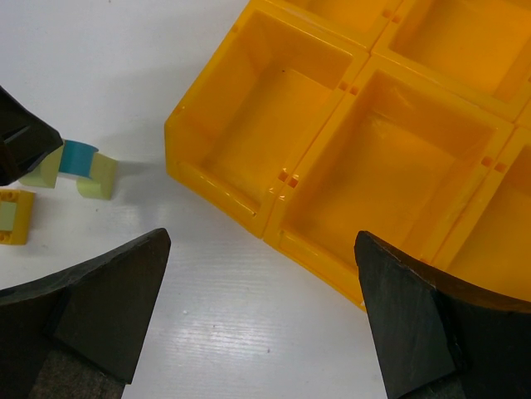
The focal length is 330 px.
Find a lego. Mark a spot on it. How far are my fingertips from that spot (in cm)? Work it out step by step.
Where the fingertips would meet: pixel (260, 238), depth ≈ 14.9 cm
Lego: pixel (15, 236), depth ≈ 36.8 cm
Ahead = object depth - fingertip depth = 36.8 - 14.9 = 21.9 cm
Right of the fingertips ≈ -28.8 cm
Down from the fingertips ≈ 2.6 cm
Total distance = sqrt(ahead^2 + right^2 + down^2) = sqrt(21.9^2 + (-28.8)^2 + 2.6^2) = 36.3 cm
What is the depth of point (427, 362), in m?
0.080
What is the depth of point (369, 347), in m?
0.296
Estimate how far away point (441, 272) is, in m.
0.096
